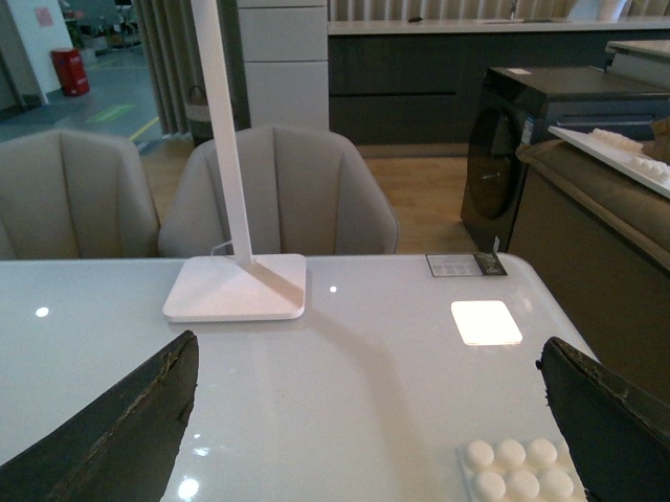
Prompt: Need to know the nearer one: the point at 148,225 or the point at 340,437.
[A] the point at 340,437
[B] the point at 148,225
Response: A

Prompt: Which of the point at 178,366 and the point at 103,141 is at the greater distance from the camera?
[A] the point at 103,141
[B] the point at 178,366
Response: A

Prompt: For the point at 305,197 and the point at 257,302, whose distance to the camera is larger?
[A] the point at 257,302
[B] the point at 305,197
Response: B

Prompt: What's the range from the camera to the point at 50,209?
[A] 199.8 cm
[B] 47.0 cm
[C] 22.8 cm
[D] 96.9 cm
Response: D

